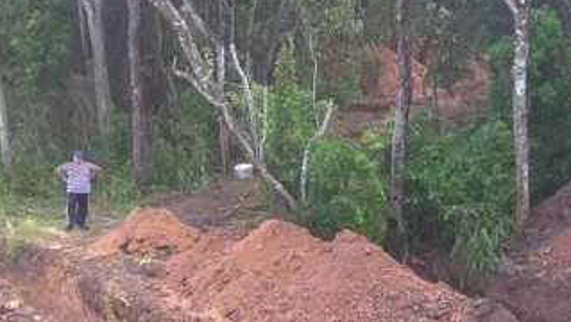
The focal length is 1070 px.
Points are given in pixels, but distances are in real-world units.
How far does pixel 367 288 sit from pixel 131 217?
15.2 ft

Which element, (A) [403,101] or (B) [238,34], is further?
(B) [238,34]

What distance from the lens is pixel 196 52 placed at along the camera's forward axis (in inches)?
550

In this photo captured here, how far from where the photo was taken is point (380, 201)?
556 inches

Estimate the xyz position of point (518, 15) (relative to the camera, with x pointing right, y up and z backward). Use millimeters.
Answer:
(2977, 1872, -13591)

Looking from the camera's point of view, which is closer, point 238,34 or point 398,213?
point 398,213

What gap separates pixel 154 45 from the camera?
19.7 metres

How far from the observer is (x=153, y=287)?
1340 centimetres

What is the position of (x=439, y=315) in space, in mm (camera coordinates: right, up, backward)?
(1651, -1664, -11348)

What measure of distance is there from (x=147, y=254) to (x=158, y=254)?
0.47 ft

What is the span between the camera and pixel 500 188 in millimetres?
14518

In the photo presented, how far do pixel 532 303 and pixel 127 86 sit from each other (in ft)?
32.5

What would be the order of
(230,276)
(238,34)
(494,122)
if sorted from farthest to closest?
(238,34)
(494,122)
(230,276)

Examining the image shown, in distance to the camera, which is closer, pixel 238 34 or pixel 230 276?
pixel 230 276

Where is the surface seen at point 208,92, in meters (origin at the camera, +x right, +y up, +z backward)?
(-1.00, 0.90, -14.35)

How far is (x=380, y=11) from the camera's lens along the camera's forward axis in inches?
820

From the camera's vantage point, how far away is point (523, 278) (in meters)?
13.6

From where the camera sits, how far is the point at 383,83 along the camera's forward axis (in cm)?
2455

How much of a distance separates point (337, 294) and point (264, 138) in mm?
3477

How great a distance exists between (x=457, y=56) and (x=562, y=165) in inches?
117

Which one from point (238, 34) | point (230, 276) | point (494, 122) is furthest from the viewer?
point (238, 34)

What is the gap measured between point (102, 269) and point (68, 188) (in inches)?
82.3

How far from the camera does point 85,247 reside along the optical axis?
1511cm
